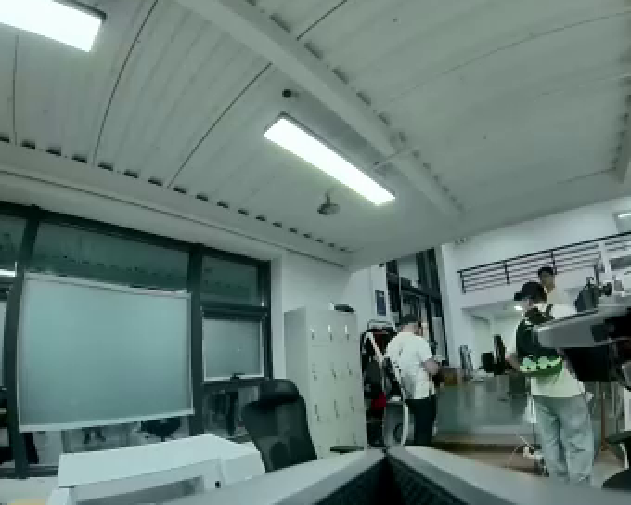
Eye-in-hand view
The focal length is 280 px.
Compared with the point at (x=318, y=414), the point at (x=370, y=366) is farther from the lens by 107 centimeters.
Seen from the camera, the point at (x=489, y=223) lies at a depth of 301 centimeters.
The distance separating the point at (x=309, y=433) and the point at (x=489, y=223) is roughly 303 centimeters.
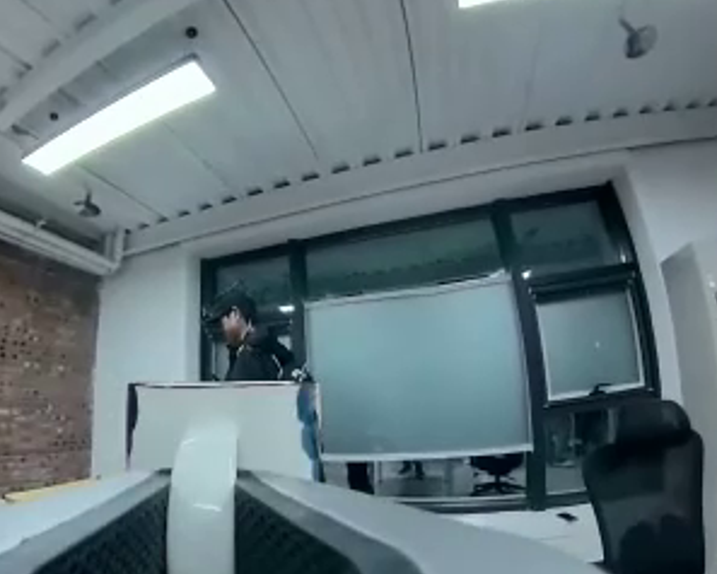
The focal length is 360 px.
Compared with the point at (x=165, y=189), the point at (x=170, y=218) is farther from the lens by 42 centimeters.
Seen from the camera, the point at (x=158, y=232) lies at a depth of 300 centimeters.
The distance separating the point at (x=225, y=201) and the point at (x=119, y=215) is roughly 101 centimeters.
